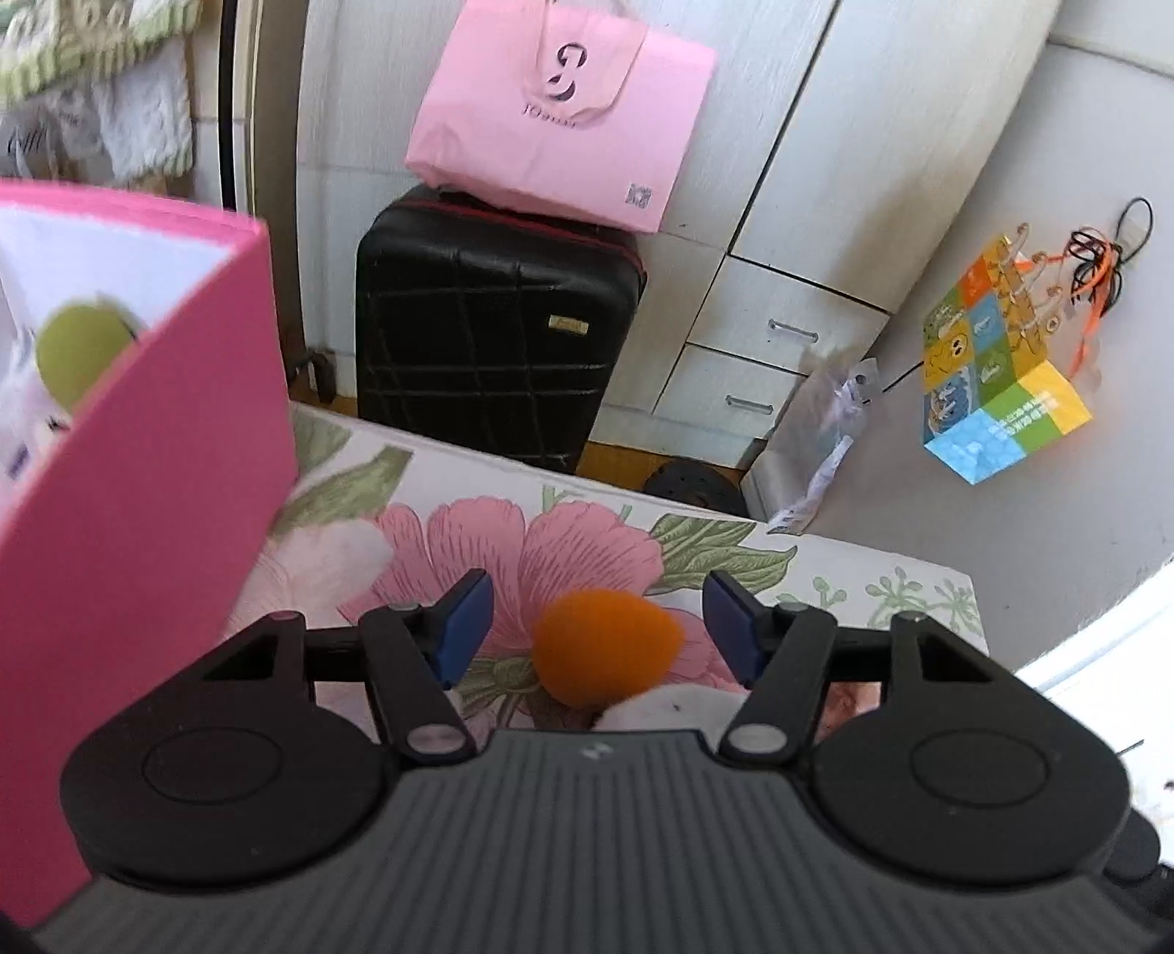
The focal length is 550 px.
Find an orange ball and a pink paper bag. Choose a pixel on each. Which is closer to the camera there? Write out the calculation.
Orange ball: at (605, 647), depth ≈ 15.7 cm
Pink paper bag: at (564, 111), depth ≈ 53.8 cm
Depths: 15.7 < 53.8
Closer: orange ball
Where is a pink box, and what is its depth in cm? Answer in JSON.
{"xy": [132, 541], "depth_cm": 9.1}
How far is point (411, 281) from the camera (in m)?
0.596
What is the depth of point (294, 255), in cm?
90.3
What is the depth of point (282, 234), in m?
0.898
